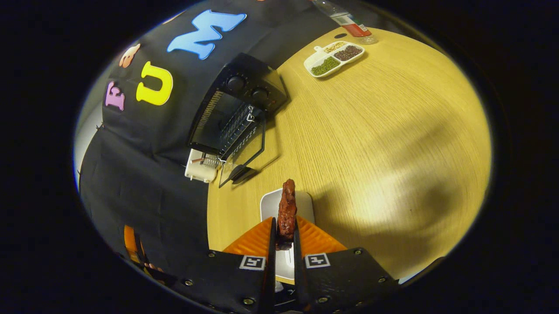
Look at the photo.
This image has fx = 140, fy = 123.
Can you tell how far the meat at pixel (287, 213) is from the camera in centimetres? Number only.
11.3

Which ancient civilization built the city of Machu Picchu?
Machu Picchu was built by the Inca civilization in the fifteenth century.

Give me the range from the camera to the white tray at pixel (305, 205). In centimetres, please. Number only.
17.6

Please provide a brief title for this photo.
Robotic gripper working at a wooden table

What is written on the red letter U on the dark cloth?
The letter U is yellow, with no visible writing.

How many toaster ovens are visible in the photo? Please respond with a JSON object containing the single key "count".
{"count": 1}

